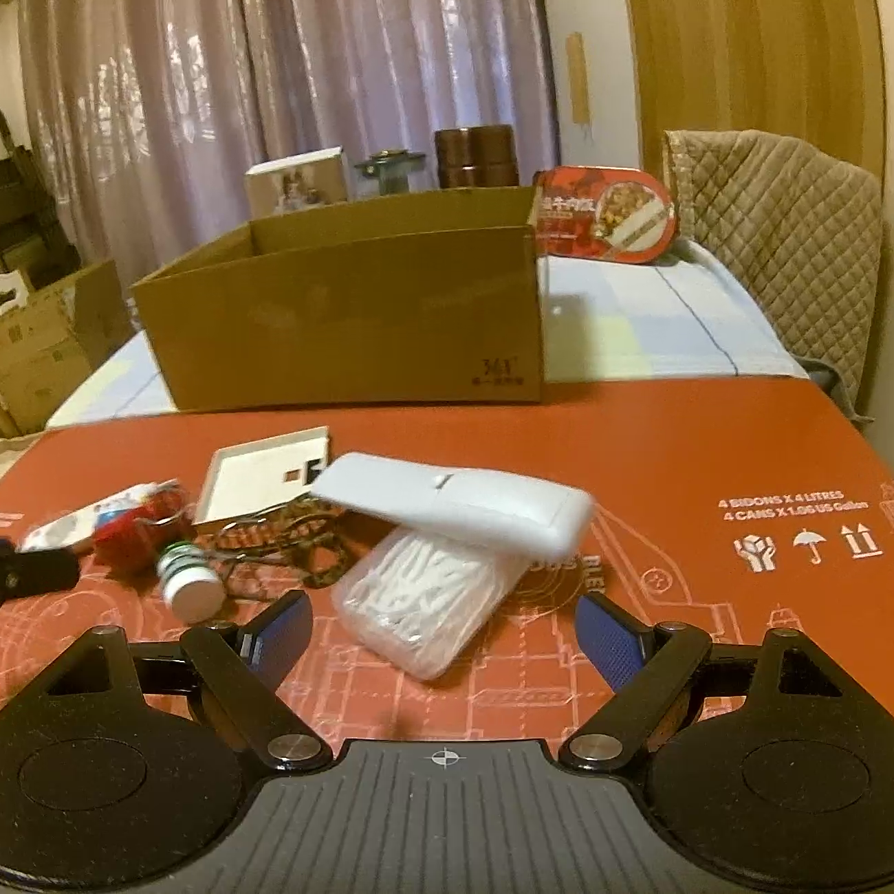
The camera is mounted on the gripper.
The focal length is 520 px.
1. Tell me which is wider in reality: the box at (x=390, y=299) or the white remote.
the box
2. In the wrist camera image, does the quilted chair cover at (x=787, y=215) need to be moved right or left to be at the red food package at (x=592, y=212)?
left
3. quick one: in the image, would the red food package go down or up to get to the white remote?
down
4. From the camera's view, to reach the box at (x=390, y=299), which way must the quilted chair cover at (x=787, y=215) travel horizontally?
left
